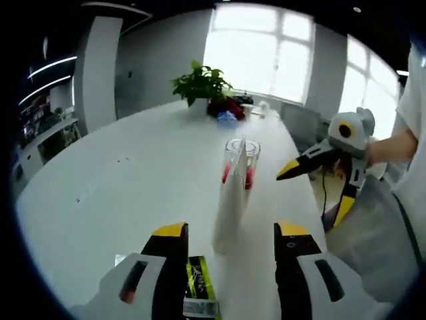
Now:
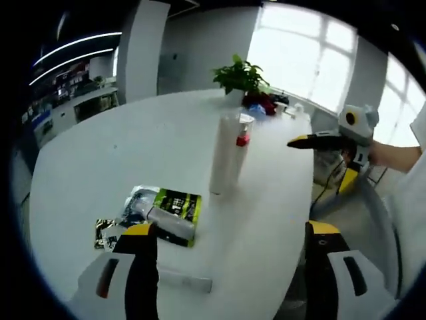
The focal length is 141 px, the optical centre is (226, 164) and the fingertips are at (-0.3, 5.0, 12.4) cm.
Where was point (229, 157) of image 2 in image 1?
[239, 207]
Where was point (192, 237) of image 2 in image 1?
[218, 312]
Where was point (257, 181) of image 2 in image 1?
[256, 212]
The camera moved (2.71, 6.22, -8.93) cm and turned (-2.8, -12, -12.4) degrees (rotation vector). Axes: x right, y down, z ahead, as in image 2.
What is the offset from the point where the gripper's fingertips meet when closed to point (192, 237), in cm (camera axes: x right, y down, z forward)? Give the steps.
Match in image 1: (218, 312)
Lens distortion: too large to triangulate
Depth ~ 21.0 cm
Right of the camera ~ -5.7 cm
Down from the camera ~ 12.2 cm
From the fingertips = (right, down, depth) - fingertips = (-5.7, 12.2, 21.0) - (-0.3, 5.0, 12.4) = (-5.4, 7.2, 8.6) cm
Would the fingertips close on that exact spot? no
